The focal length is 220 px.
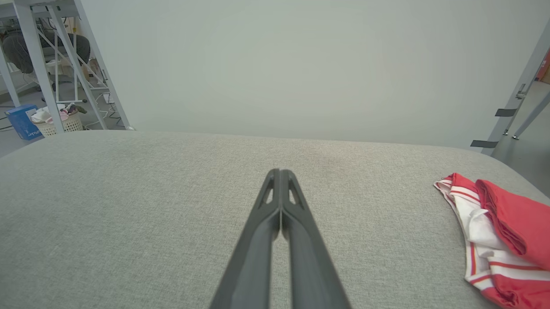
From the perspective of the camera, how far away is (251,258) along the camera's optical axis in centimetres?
6.2

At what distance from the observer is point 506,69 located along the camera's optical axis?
0.479 m

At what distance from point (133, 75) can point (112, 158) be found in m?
0.438

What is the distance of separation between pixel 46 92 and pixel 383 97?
1.452 metres

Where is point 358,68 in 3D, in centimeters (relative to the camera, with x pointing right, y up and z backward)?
(20.7, 21.6, -54.7)

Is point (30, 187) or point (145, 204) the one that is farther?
point (30, 187)

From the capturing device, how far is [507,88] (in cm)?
49.8

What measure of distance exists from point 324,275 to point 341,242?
7.99 inches

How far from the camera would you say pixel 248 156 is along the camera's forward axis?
39.5cm

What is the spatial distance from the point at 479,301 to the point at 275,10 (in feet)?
1.999

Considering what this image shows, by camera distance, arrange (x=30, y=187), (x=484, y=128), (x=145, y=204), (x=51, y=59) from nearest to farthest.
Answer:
(x=145, y=204)
(x=30, y=187)
(x=484, y=128)
(x=51, y=59)

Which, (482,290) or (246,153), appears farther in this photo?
(246,153)

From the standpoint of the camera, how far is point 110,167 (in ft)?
1.230

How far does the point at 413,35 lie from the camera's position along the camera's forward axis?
0.487 metres

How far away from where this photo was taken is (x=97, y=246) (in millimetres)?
244

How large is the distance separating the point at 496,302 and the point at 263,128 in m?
0.610

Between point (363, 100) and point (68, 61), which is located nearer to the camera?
point (363, 100)

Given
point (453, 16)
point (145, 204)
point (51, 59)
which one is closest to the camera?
point (145, 204)

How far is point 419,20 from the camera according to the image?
0.469 metres

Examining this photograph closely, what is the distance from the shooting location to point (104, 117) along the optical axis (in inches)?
63.15

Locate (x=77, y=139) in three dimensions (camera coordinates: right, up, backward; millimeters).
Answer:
(-464, 34, -491)

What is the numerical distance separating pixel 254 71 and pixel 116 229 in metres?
0.496

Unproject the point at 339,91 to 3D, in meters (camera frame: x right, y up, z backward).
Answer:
(0.172, 0.168, -0.588)
